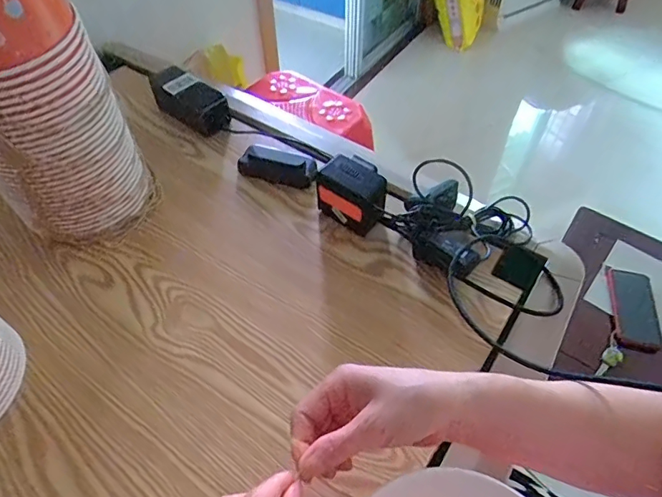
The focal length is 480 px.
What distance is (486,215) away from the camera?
60.2 cm

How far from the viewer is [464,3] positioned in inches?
93.78

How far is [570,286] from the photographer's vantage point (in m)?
0.570

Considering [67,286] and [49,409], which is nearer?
[49,409]

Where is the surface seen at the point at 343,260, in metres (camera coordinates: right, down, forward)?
(0.015, 0.014, 0.581)

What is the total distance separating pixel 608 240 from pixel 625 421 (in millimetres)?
767

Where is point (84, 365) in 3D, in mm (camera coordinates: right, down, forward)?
(-257, 122, 498)

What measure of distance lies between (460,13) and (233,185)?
7.256 feet

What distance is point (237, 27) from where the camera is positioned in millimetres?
1388

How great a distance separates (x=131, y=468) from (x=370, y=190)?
1.235ft

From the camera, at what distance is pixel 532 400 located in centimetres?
34.1

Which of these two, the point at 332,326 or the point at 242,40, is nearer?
the point at 332,326

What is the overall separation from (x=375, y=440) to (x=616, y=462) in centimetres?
19.1

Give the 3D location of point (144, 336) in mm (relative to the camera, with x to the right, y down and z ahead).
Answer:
(-203, 97, 521)

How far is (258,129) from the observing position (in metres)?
0.751

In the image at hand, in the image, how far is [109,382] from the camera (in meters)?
0.488

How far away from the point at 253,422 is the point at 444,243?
28.0 cm

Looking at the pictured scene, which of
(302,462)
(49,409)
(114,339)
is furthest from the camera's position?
(114,339)

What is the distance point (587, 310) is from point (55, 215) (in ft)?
2.942

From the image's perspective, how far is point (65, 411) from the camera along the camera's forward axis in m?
0.469

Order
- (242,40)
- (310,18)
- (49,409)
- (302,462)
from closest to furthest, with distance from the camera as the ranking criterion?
(302,462) < (49,409) < (242,40) < (310,18)

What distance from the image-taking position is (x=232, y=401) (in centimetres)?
47.8

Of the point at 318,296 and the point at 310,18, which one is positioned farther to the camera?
the point at 310,18
